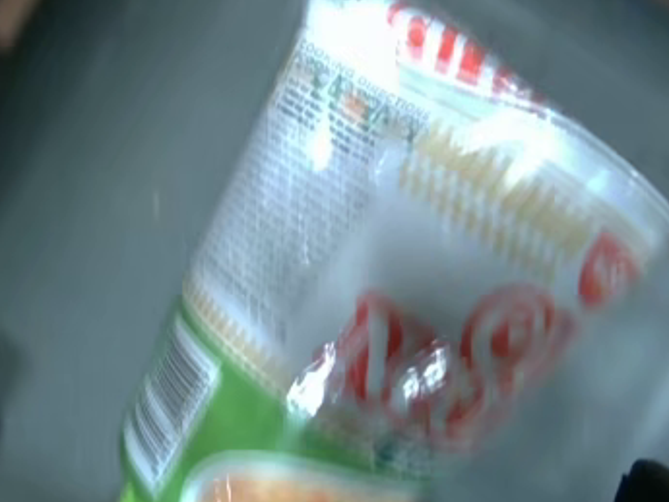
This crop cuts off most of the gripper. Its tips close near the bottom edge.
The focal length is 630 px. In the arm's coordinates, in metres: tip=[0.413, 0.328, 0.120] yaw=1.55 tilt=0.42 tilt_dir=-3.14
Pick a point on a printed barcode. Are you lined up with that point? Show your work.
Printed barcode: at (179, 384)
Going straight down, the gripper lands at: (305, 443)
Offset right in the image ≈ -0.027 m
Offset up in the image ≈ 0.009 m
Image right, in the arm's axes = (cos(yaw), sin(yaw)) = (cos(1.55), sin(1.55)) = (0.021, 1.000)
Image up, in the arm's axes = (-sin(yaw), cos(yaw)) = (-1.000, 0.021)
Move = offset right · image right + offset up · image up = -0.027 · (0.021, 1.000) + 0.009 · (-1.000, 0.021) = (-0.010, -0.027) m
New position = tip + move = (0.413, 0.328) + (-0.010, -0.027) = (0.403, 0.301) m
Distance to move = √((-0.010)² + (-0.027)²) = 0.029 m
Lined up (within 0.02 m)? 0.029 ≥ 0.02, so no
